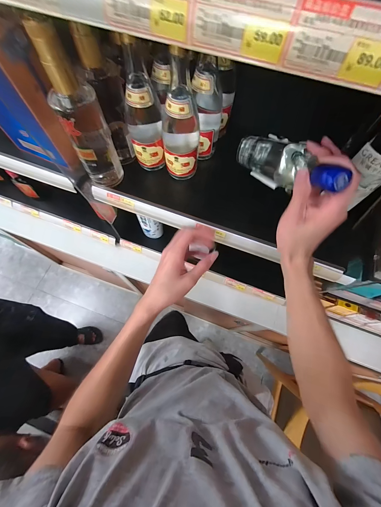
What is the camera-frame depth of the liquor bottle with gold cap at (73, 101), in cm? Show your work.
Edges: (24, 15), (119, 184)
True size parallel to the image plane ≈ 33.0 cm
Size in the image = √((119 − 24)² + (184 − 15)²) = 194 px
Focal length ≈ 220 px
Depth = focal length × true size / size in the image = 220 × 33.0 / 194 = 37.4 cm
